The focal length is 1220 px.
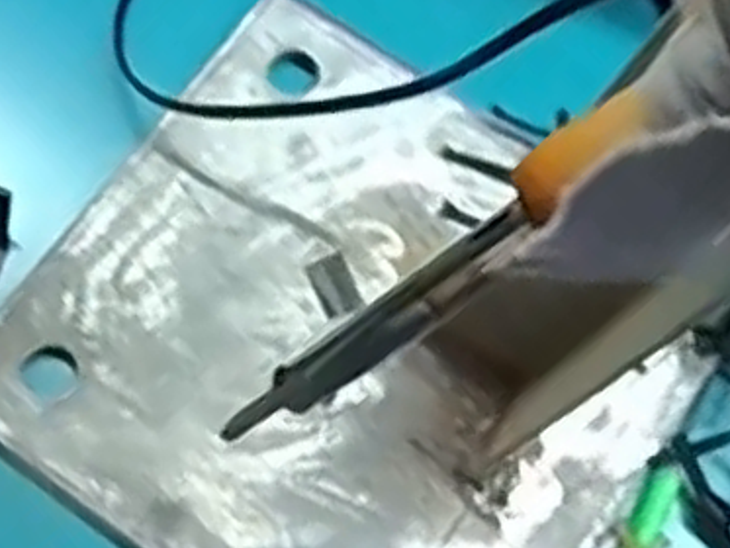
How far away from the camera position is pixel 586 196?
8.47 inches

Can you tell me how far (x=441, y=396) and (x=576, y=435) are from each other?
0.143 feet

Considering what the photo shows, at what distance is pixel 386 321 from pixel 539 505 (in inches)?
6.18

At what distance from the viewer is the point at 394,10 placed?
470 mm

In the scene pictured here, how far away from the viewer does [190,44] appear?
442mm

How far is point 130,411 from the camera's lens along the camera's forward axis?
0.383m

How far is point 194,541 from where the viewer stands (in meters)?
0.371

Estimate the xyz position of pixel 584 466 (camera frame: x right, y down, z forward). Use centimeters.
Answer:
(6.8, 6.2, 40.9)

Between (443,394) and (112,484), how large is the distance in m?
0.112

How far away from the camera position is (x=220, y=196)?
41.8cm

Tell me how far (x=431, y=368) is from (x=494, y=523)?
0.053m

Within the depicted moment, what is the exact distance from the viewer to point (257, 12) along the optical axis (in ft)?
1.489

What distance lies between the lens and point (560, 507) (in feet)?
1.308

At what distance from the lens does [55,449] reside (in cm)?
37.2

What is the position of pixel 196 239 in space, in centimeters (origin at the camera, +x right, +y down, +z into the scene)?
(-5.6, -1.2, 40.9)

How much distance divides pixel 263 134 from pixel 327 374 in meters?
0.172

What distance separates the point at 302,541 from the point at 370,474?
3.1 cm

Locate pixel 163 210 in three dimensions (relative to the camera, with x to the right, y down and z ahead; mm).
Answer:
(-68, -22, 413)
